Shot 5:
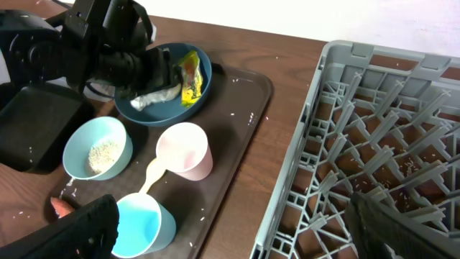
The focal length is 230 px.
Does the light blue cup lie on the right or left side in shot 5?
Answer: left
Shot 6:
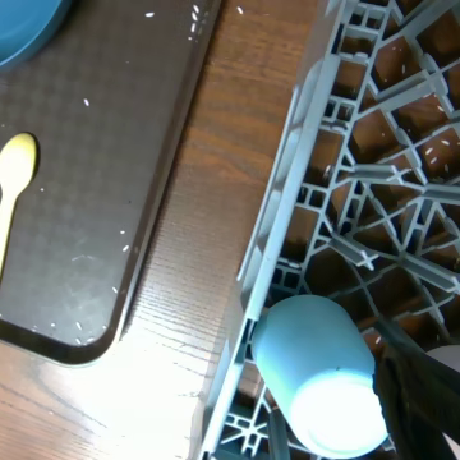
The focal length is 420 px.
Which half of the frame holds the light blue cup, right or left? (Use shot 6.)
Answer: right
